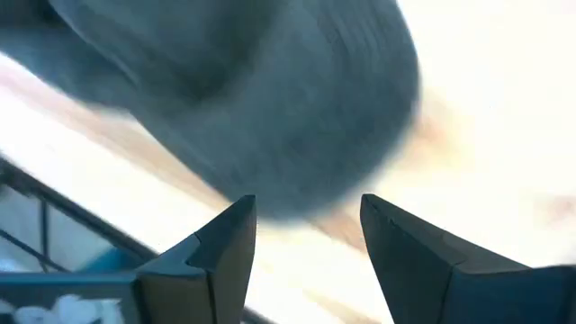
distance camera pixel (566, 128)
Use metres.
0.132 m.

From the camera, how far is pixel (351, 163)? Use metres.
0.173 m.

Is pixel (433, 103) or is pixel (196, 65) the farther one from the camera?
Pixel (196, 65).

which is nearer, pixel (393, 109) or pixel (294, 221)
Pixel (393, 109).

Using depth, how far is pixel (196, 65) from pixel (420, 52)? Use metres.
0.127 m.

